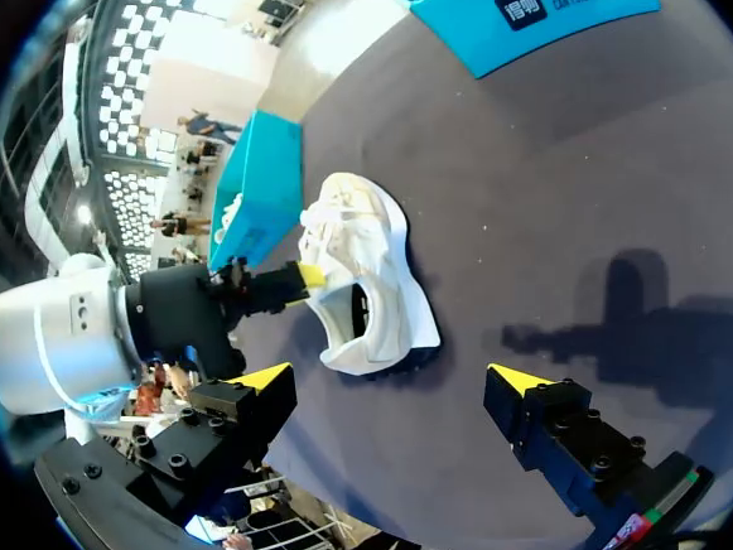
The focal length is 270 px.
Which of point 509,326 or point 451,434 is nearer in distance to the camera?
point 509,326

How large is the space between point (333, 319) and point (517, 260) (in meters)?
0.207

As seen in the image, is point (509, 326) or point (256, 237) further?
point (256, 237)

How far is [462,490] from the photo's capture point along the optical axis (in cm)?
23.1

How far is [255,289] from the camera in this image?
21.6cm

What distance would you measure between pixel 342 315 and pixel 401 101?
0.335 m

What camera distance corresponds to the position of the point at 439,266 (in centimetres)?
28.9

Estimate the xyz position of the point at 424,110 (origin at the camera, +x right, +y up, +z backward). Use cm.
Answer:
(7.7, 23.4, -31.7)

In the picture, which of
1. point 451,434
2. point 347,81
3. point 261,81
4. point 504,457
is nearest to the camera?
point 504,457

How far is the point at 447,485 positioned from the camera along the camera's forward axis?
24.7 cm

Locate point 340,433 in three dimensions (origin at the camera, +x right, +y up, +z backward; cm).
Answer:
(-5.2, -27.9, -40.8)

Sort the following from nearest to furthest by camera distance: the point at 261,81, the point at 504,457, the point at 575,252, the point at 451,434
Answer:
1. the point at 575,252
2. the point at 504,457
3. the point at 451,434
4. the point at 261,81

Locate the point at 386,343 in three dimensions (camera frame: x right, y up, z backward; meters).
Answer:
(0.019, -0.065, -0.246)

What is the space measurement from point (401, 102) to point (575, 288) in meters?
0.358

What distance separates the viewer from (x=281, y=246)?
607 mm

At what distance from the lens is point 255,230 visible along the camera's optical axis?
0.549 m

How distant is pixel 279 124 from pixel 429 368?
0.639m

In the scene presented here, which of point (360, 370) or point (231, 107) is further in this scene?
point (231, 107)

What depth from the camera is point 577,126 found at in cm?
16.9

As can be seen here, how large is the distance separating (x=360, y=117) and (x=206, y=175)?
7314mm

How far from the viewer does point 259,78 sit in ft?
13.704

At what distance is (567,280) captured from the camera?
0.185 meters

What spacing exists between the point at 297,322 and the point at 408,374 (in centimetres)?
29.0
